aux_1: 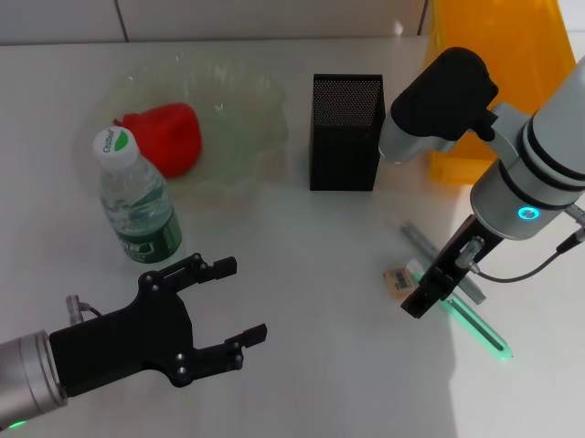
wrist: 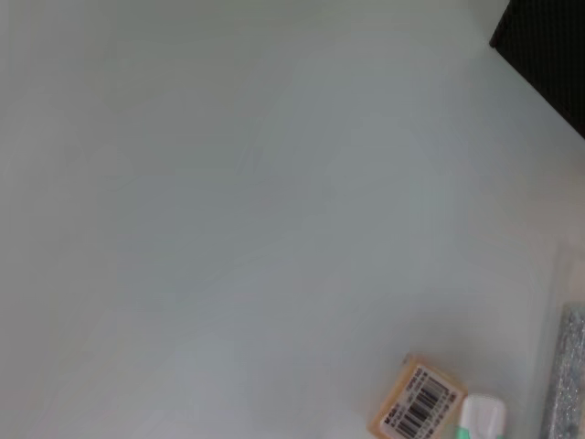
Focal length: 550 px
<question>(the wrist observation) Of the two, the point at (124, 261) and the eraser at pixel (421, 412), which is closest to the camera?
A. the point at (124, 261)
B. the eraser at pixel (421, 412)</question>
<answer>B. the eraser at pixel (421, 412)</answer>
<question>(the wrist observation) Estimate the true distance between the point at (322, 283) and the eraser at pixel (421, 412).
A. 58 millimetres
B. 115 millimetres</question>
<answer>A. 58 millimetres</answer>
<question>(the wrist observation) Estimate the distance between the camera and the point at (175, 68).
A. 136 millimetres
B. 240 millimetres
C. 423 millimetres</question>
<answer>B. 240 millimetres</answer>
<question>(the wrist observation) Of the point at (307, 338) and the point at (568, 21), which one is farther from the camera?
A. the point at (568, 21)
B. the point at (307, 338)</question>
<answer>B. the point at (307, 338)</answer>
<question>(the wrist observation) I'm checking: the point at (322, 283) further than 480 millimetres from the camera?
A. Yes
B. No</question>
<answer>B. No</answer>
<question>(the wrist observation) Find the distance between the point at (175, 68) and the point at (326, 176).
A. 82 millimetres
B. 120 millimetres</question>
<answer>A. 82 millimetres</answer>
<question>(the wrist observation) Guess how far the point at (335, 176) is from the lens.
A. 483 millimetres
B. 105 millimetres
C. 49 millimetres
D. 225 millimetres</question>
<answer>D. 225 millimetres</answer>
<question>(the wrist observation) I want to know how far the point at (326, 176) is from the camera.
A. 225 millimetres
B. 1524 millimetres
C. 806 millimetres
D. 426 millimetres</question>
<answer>A. 225 millimetres</answer>
